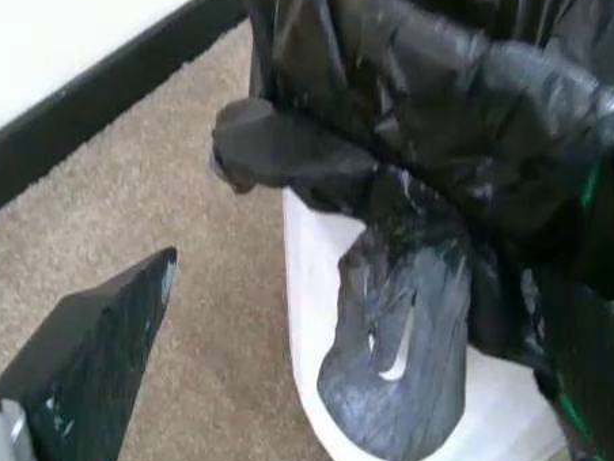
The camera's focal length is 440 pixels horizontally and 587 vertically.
Looking at this photo, is the spot at (342, 352) or the garbage bag at pixel (476, 114) farther from where the picture was taken? Answer: spot at (342, 352)
The spot at (586, 261): less than 20 cm from camera? Write 1 for yes and 0 for no. Answer: 1
The carpet at pixel (205, 386) vs the spot at (360, 395): is the first one nearer the camera? Write 1 for yes and 0 for no. Answer: 0
Camera-to-spot at (253, 231) range, in centimeters? Leave out the unit. Answer: 43.4
Does the camera see the spot at (546, 132) at a greater distance than the spot at (322, 71)? Write 1 for yes and 0 for no. Answer: 0
what's the real distance the garbage bag at pixel (476, 114) to the spot at (338, 89)
Use centimeters. Leave out the unit. Answer: 3.8
Give the 3D distance separating the carpet at pixel (205, 386) and the spot at (586, 261). Use centimeters. Leave out the unit. Answer: 29.7
What distance separates the spot at (338, 89) from the camera, in centimeters? Leave out the unit. Answer: 12.3
